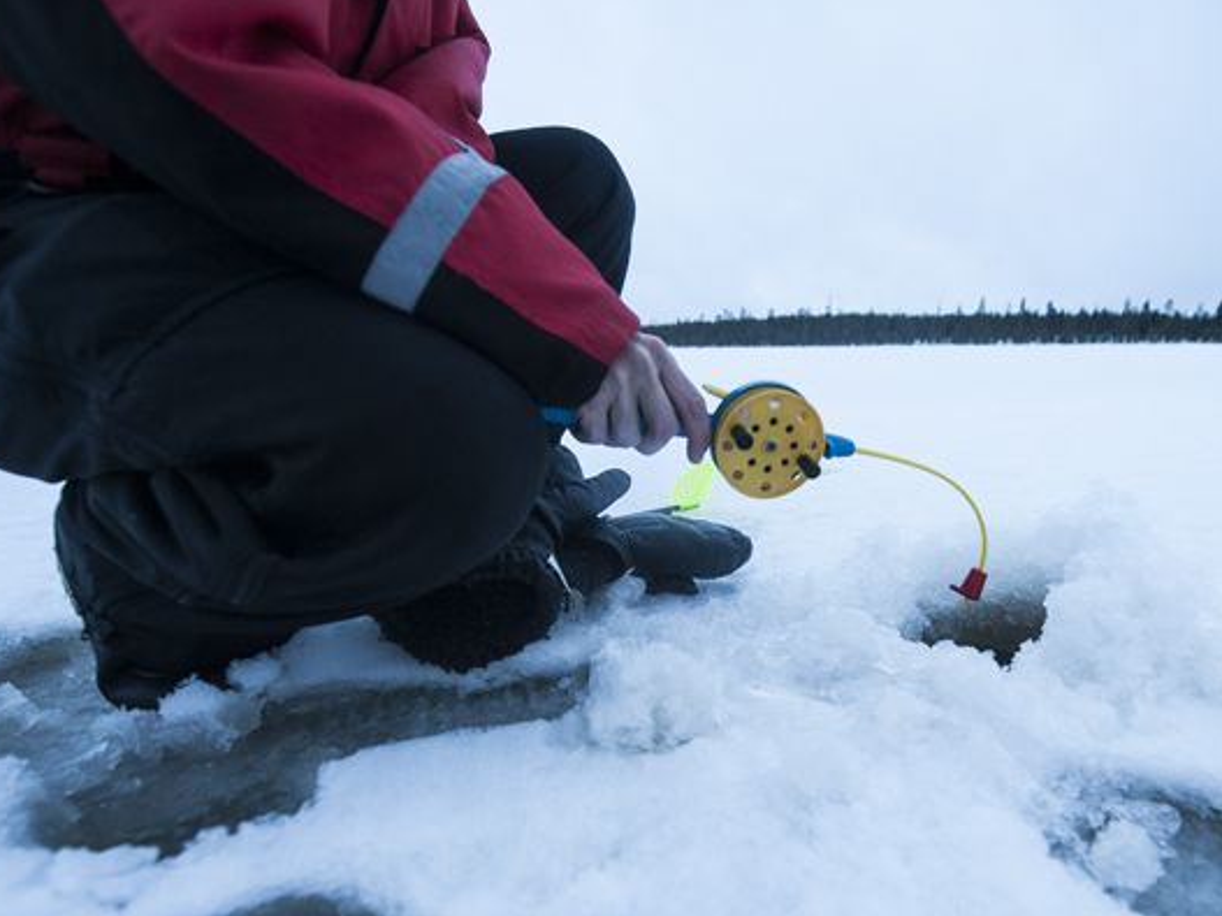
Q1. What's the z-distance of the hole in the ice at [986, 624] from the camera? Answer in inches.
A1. Roughly 35.6 in.

